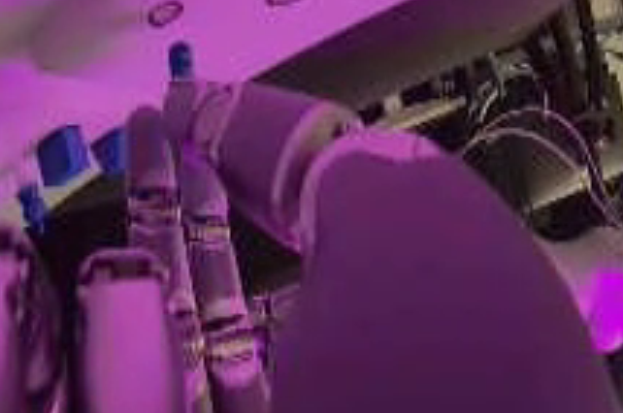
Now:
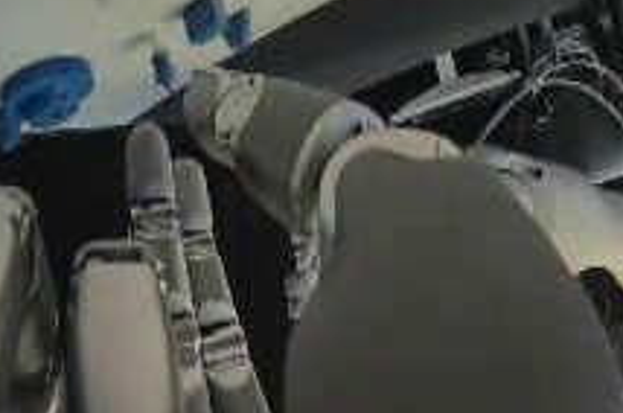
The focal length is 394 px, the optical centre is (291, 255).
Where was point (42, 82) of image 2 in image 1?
out of view
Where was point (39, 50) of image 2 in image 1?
out of view
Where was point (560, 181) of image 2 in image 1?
hidden
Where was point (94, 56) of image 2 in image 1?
out of view
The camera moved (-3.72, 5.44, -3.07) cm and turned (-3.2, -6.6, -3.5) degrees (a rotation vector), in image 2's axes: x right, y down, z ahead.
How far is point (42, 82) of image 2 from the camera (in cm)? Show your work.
In image 1: out of view, so can't triangulate
Depth by eye ≈ 19.9 cm
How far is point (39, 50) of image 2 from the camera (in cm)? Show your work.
In image 1: out of view, so can't triangulate
Depth by eye ≈ 18.5 cm
